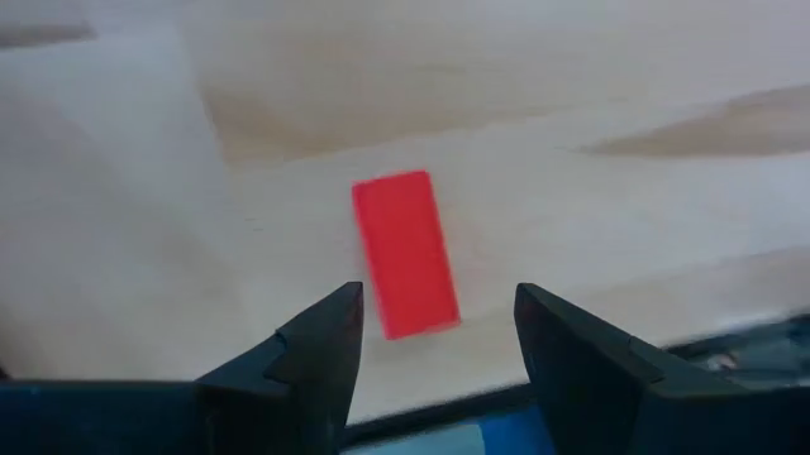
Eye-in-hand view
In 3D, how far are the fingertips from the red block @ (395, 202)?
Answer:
Distance is 4.9 cm.
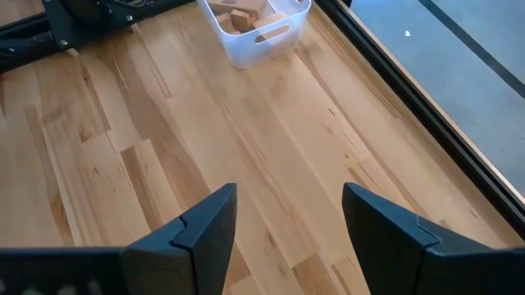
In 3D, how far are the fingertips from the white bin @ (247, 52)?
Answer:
Distance is 33.5 cm.
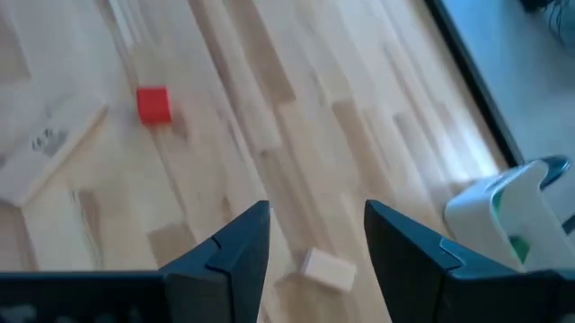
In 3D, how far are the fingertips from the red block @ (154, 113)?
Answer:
Distance is 25.3 cm.
